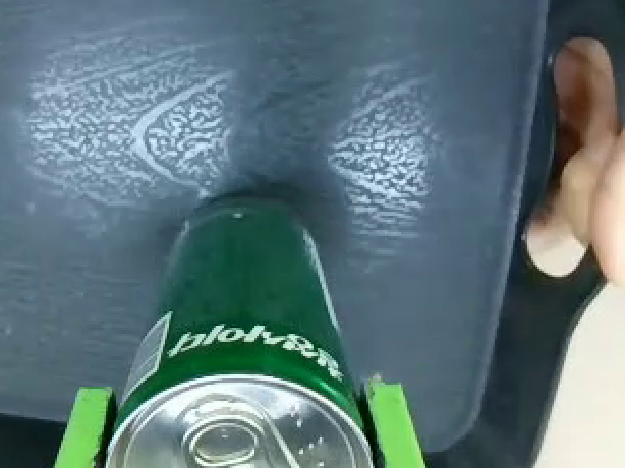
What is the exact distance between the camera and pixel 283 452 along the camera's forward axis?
0.384 ft

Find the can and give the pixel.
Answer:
[239, 361]

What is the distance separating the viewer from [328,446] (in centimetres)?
11.8

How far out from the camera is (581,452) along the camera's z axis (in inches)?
22.32

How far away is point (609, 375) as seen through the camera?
54.7 cm
